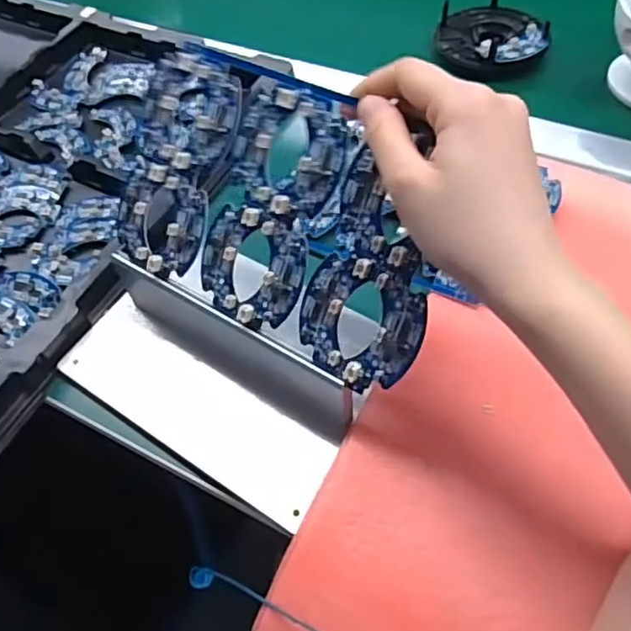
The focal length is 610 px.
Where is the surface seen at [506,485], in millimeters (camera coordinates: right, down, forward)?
(105, 94, 348)

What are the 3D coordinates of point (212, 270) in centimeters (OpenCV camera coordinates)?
(-6.0, -2.6, 35.4)

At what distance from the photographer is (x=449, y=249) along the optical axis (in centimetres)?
25.4

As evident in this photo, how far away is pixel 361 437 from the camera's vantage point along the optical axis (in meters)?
0.355

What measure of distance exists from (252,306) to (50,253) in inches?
8.24

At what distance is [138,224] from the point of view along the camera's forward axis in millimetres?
374

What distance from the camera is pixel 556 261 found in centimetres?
24.6

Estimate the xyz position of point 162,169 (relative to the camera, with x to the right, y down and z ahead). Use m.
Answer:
(-0.090, -0.086, 0.354)

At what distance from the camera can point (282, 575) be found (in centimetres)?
33.3

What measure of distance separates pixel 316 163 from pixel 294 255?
5.0 centimetres

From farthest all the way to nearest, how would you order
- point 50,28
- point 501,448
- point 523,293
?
point 50,28, point 501,448, point 523,293

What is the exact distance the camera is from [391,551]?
1.061 ft

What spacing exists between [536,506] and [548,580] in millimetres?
37

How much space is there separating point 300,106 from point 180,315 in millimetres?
169

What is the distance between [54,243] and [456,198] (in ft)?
1.120

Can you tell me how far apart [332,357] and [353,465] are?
0.065 metres

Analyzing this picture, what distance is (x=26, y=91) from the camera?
1.915 ft

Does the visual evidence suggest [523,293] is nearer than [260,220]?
Yes

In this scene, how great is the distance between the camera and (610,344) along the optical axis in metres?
0.232

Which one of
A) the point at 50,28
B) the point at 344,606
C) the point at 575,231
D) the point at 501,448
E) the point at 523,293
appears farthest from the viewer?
the point at 50,28

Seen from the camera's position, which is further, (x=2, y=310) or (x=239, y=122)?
(x=2, y=310)

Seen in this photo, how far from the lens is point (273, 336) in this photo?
343 millimetres

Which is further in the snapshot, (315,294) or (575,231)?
(575,231)
